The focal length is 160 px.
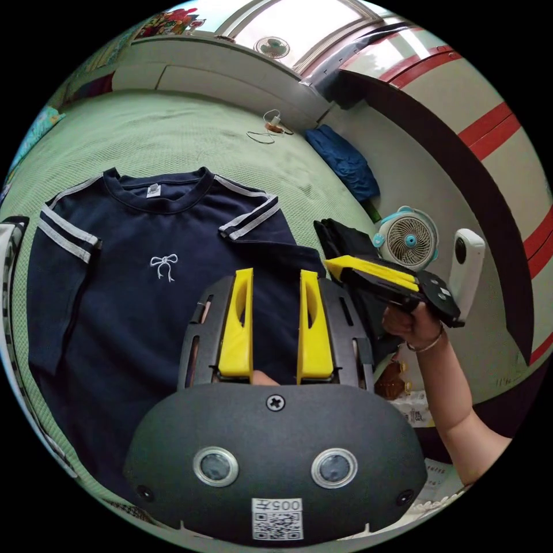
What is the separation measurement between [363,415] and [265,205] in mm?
320

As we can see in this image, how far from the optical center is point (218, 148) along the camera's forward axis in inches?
13.93

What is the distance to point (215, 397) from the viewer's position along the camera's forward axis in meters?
0.046

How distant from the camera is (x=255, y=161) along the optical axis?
1.382 ft

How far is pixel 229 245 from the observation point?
24.6cm

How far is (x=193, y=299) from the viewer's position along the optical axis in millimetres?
191

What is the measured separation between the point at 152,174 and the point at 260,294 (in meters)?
0.311

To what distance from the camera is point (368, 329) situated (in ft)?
1.003

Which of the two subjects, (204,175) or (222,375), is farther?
(204,175)

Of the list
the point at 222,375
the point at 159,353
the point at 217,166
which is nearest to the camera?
the point at 222,375

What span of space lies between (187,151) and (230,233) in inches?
11.40

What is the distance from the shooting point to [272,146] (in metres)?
0.570

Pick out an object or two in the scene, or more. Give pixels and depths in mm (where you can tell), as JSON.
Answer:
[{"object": "green bed mat", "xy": [173, 132]}, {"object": "dark blue t-shirt", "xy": [144, 299], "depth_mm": 154}]

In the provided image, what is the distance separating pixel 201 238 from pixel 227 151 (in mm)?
348

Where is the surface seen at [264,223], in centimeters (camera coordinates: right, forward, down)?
(-2.8, 29.0, -10.5)

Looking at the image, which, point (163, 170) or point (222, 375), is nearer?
point (222, 375)

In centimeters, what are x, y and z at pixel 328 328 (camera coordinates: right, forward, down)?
(2.6, 8.1, 2.5)

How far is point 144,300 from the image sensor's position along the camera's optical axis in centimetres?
15.4
